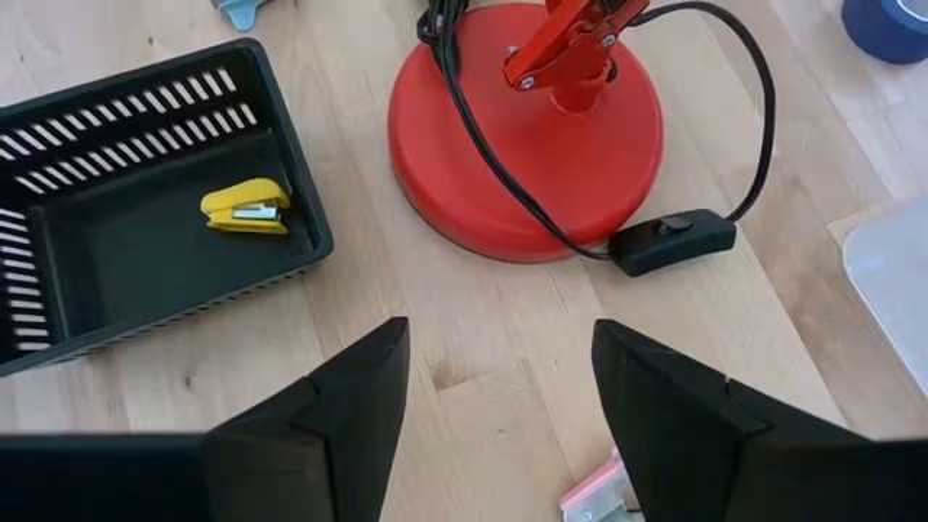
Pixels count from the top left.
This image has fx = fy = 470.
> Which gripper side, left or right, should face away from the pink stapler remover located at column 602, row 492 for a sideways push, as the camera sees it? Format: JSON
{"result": "left"}
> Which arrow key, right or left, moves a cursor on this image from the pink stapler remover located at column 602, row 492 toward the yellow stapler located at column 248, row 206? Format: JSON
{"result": "left"}
